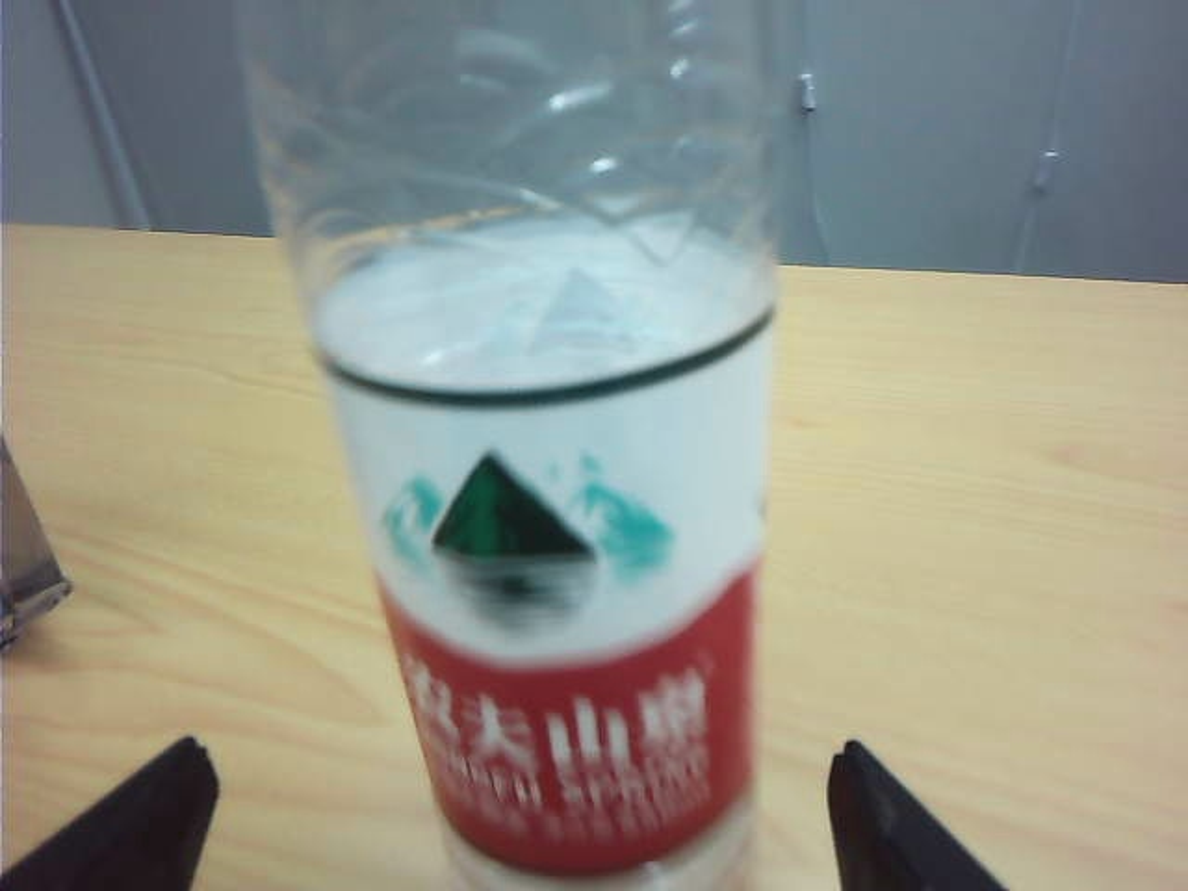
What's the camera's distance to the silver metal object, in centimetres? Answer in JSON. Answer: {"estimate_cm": 22.9}
